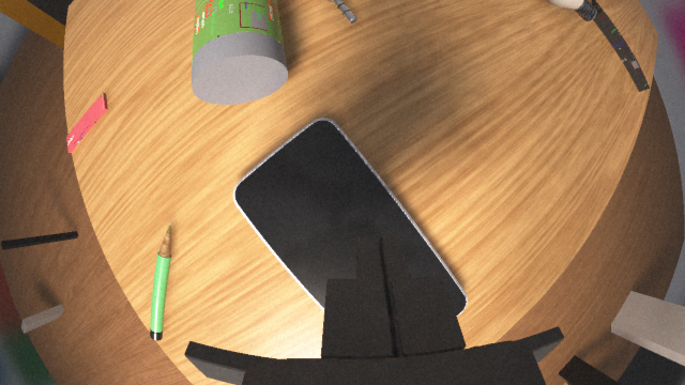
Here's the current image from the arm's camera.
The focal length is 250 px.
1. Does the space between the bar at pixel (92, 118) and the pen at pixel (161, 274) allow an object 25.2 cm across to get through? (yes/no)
No
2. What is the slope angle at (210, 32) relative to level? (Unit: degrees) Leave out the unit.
14
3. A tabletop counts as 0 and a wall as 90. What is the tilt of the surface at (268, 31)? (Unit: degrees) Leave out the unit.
54
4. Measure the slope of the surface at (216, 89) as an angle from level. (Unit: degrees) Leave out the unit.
90
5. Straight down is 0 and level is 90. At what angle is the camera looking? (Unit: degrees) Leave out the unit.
2
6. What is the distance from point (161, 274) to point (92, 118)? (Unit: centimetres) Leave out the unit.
16.1
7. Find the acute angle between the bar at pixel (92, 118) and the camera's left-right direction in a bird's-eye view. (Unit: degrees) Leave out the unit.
29
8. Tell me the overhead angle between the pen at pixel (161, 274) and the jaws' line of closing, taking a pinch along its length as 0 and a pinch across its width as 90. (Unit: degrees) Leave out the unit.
71
